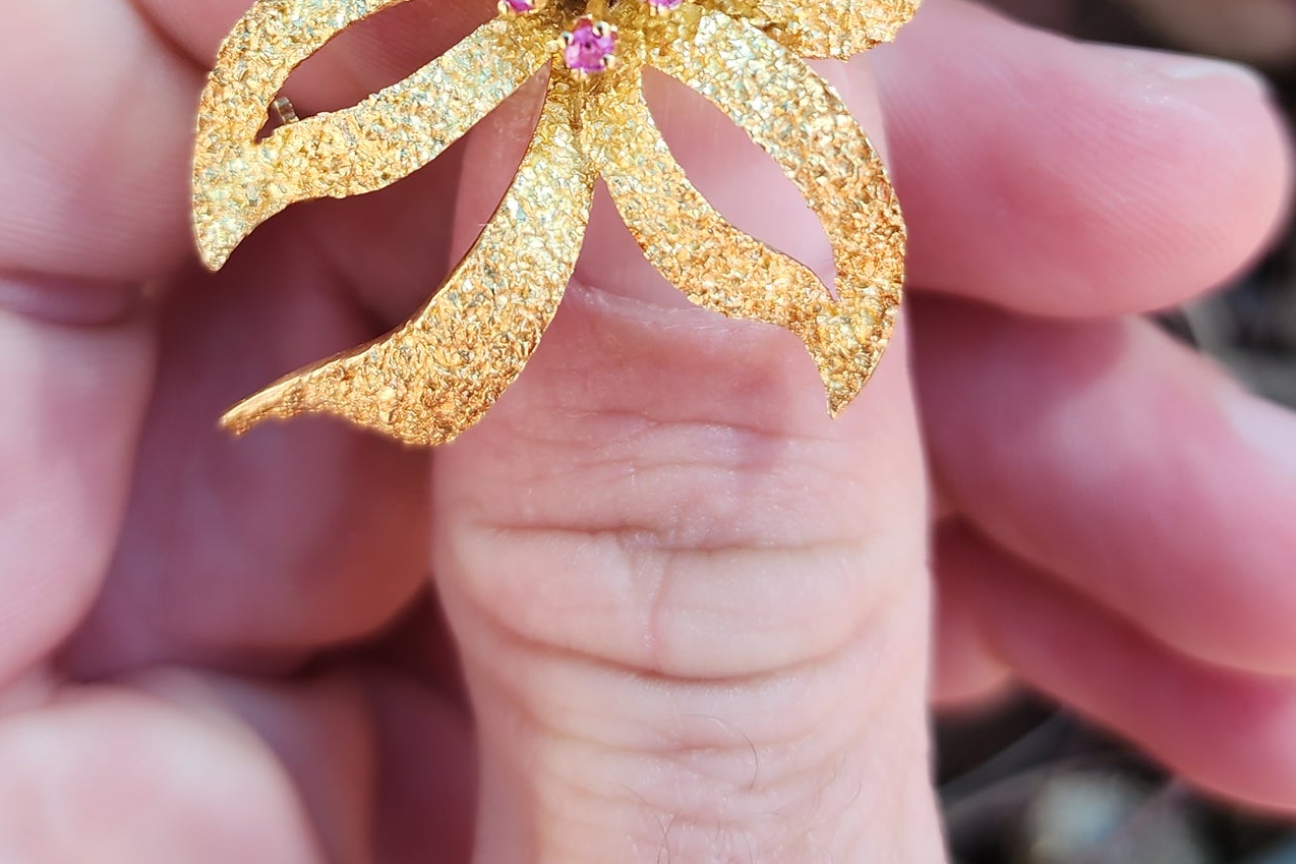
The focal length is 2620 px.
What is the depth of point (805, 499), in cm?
12.5
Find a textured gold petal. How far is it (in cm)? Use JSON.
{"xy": [803, 158], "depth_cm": 11.7}
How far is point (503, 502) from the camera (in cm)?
13.0
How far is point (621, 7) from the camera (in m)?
0.12
